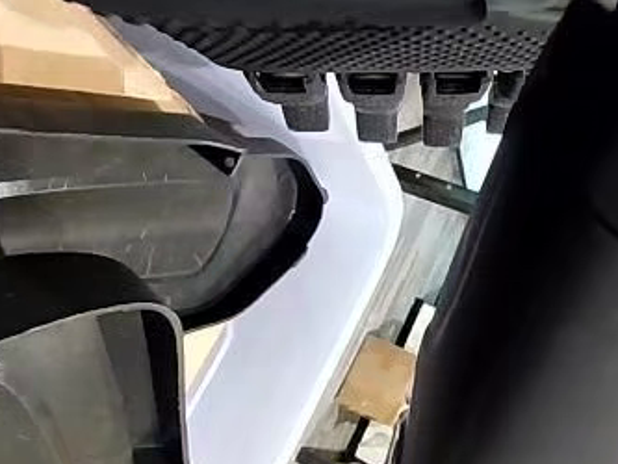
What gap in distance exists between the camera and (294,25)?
0.233ft

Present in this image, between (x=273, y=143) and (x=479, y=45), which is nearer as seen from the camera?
(x=479, y=45)

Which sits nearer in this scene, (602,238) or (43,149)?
(602,238)

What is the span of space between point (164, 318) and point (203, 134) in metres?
0.088

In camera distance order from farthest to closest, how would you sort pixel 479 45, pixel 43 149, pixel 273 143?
pixel 273 143 > pixel 43 149 > pixel 479 45

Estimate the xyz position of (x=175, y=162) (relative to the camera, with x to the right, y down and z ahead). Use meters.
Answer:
(-0.062, -0.034, 0.285)

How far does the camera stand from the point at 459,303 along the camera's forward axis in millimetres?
63

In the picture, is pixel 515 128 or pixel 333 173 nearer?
pixel 515 128

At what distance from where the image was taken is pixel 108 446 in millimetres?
298

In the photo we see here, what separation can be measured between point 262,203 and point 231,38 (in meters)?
0.290

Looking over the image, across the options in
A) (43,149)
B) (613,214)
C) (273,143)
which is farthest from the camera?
(273,143)

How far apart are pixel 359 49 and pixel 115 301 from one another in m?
0.155

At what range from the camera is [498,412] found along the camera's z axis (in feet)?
0.196

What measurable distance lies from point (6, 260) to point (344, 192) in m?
0.259

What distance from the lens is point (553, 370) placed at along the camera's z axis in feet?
0.179

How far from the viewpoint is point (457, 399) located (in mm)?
64

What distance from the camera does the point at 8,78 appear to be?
243 mm

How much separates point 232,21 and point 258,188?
0.988 feet

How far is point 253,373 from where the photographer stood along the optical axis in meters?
0.453

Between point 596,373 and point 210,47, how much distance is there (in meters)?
0.072

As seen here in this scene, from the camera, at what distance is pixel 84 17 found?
0.845 feet

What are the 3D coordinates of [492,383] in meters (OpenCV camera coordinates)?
(0.020, 0.016, 0.059)

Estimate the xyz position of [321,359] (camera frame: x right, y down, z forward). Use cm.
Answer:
(1.2, 9.7, 44.5)
